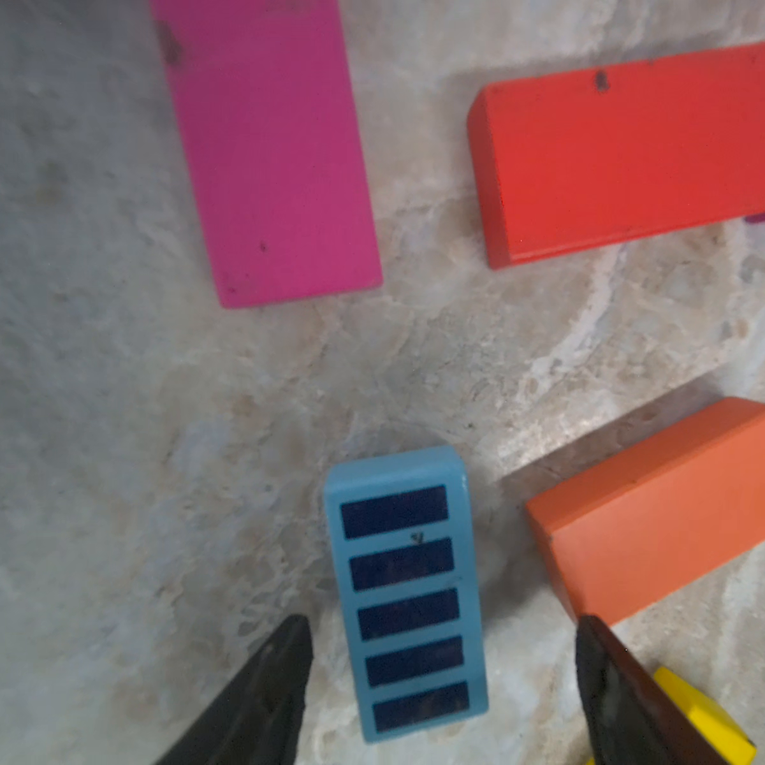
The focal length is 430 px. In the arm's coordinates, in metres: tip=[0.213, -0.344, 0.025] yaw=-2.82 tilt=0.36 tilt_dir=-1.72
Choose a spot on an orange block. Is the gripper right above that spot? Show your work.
Orange block: pixel (663, 510)
Going straight down, the gripper lands at: (445, 632)
Error right in the picture ≈ 0.050 m
Error up in the picture ≈ 0.023 m
Picture right, in the arm's axes = (cos(yaw), sin(yaw)) = (cos(-2.82), sin(-2.82)) = (-0.949, -0.316)
Picture up, in the arm's axes = (-sin(yaw), cos(yaw)) = (0.316, -0.949)
Move = error right × picture right + error up × picture up = 0.050 × (-0.949, -0.316) + 0.023 × (0.316, -0.949) = (-0.040, -0.038) m
New position = tip + move = (0.213, -0.344) + (-0.040, -0.038) = (0.173, -0.382) m
Distance to move = √((-0.040)² + (-0.038)²) = 0.055 m
Lined up (within 0.02 m)? 0.055 ≥ 0.02, so no
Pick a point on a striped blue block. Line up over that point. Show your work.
Striped blue block: pixel (405, 590)
Going straight down, the gripper lands at: (445, 632)
Error right in the picture ≈ -0.009 m
Error up in the picture ≈ 0.012 m
Picture right, in the arm's axes = (cos(yaw), sin(yaw)) = (cos(-2.82), sin(-2.82)) = (-0.949, -0.316)
Picture up, in the arm's axes = (-sin(yaw), cos(yaw)) = (0.316, -0.949)
Move = error right × picture right + error up × picture up = -0.009 × (-0.949, -0.316) + 0.012 × (0.316, -0.949) = (0.012, -0.009) m
New position = tip + move = (0.213, -0.344) + (0.012, -0.009) = (0.225, -0.353) m
Distance to move = √(0.012² + (-0.009)²) = 0.015 m
Already lined up (within 0.02 m)? 0.015 < 0.02, so yes
